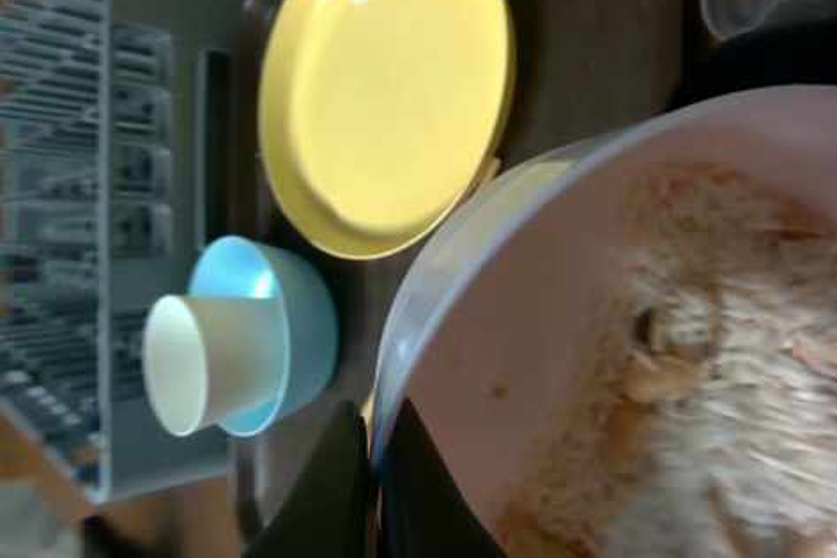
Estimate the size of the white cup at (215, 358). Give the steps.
Physical span ≈ 6.6 cm
Edges: (215, 298), (215, 422)
Span in the image = 422 − 298 = 124 px
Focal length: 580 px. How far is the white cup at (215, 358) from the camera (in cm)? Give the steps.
Distance = focal length × physical span ÷ span in the image = 580 × 6.6 ÷ 124 = 30.9 cm
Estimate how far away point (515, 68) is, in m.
0.256
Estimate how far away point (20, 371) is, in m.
0.670
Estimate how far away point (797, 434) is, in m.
0.129
